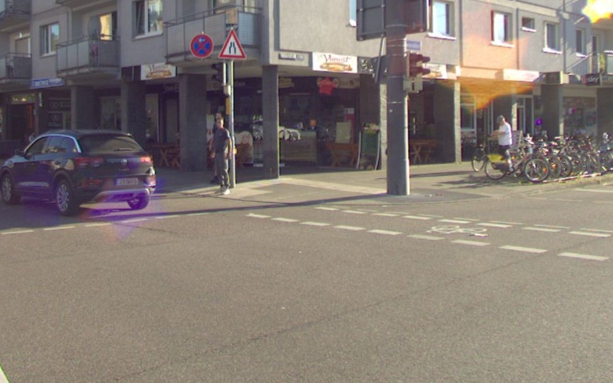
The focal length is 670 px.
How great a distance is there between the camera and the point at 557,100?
103 ft

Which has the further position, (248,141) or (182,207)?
(248,141)

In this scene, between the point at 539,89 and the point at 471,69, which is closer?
the point at 471,69

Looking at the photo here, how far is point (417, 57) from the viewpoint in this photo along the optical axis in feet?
48.5

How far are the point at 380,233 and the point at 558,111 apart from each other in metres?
23.9

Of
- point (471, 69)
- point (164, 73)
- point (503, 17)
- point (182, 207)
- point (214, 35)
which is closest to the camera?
point (182, 207)

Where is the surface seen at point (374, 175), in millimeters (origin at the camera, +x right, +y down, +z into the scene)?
(2089, -518, 21244)

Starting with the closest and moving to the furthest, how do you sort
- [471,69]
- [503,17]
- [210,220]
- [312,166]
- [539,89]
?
[210,220] < [312,166] < [471,69] < [503,17] < [539,89]

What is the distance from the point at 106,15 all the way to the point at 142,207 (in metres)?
14.1

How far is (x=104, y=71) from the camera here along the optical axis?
2259 cm

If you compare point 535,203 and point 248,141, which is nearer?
point 535,203

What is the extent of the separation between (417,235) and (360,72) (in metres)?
11.1

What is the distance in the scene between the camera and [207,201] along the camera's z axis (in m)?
15.6

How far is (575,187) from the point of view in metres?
18.2

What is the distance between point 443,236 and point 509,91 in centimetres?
1987

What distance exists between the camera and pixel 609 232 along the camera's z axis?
10.5m

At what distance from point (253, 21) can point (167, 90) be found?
9.06 meters

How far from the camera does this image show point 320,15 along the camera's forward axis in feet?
62.8

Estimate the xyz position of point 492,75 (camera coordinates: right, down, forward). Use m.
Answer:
(7.15, -4.41, 26.62)

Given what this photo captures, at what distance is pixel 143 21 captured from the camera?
2200 cm

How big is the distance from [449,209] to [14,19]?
21.8m

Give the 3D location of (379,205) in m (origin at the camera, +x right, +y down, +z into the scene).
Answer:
(1.48, 0.27, 14.21)

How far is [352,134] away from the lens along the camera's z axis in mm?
25500
